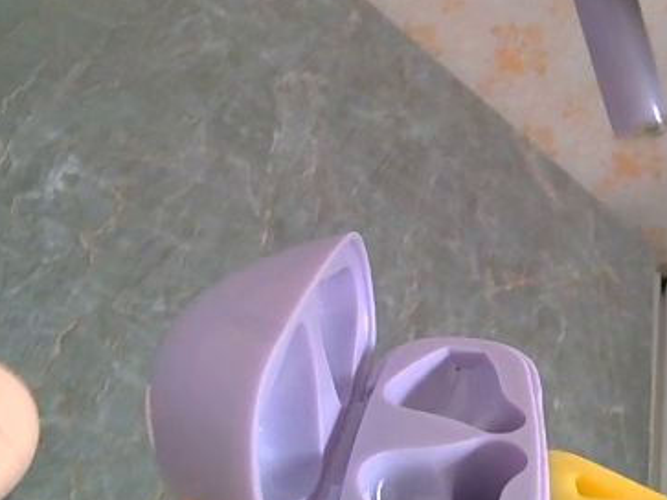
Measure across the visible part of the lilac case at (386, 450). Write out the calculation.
Real size ≈ 3.8 cm
Edge pixels: (155, 450), (544, 450)
Size in the image = 544 - 155 = 389 px
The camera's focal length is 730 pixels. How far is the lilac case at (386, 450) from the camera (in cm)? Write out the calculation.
Distance from the camera = focal length · real size / size in the image = 730 · 3.8 / 389 = 7.1 cm
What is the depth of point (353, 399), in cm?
8.8
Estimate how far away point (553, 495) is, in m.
0.07
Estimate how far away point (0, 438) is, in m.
0.20
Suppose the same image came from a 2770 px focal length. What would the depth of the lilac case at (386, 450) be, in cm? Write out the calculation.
Distance from the camera = focal length · real size / size in the image = 2770 · 3.8 / 389 = 27.1 cm
